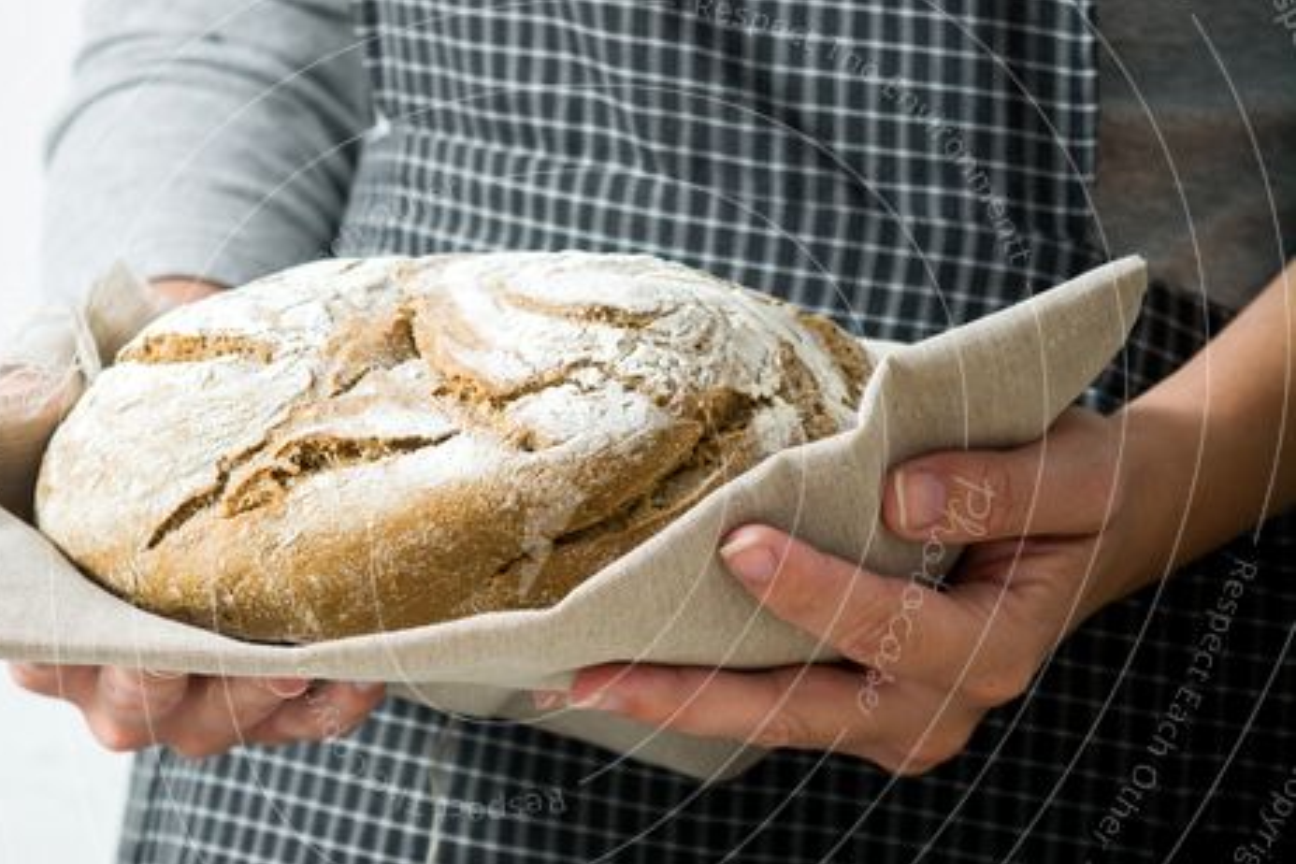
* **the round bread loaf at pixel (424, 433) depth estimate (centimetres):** 96.2
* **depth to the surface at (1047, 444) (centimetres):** 99.1
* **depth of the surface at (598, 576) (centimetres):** 93.5
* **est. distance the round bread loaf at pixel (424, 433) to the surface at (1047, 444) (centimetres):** 18.3
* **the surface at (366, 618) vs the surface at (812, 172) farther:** surface at (812, 172)
